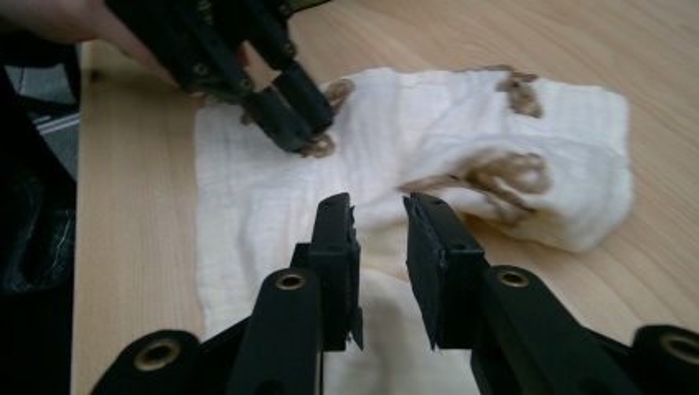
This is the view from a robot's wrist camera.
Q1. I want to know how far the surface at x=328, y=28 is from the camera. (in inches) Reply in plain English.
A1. Estimated at 11.4 in.

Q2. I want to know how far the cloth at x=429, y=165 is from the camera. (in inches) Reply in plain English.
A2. Estimated at 6.8 in.

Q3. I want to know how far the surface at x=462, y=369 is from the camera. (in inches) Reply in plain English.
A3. Estimated at 5.7 in.

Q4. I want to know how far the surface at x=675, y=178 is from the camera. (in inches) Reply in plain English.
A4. Estimated at 7.3 in.

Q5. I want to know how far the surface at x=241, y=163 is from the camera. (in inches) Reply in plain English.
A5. Estimated at 8.5 in.

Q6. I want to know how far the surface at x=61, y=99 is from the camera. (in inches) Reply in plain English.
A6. Estimated at 50.0 in.

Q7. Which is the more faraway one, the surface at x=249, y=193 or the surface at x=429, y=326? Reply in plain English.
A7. The surface at x=249, y=193 is farther.

